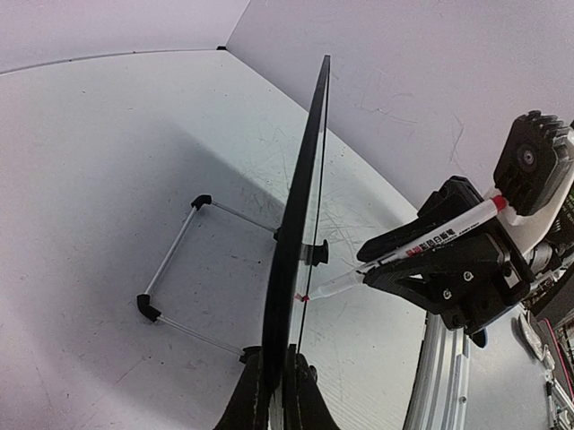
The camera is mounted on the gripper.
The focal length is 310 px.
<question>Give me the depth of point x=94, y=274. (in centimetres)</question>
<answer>Approximately 22.7 cm.</answer>
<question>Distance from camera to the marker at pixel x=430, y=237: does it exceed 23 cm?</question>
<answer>No.</answer>
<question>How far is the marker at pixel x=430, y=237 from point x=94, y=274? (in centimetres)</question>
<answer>They're about 25.9 cm apart.</answer>
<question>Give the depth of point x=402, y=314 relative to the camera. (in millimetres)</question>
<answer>The camera is 405 mm from point x=402, y=314.</answer>
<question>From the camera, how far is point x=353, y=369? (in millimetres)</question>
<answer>Around 301 mm.</answer>
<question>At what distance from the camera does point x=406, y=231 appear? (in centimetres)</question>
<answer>17.5 cm or so.</answer>
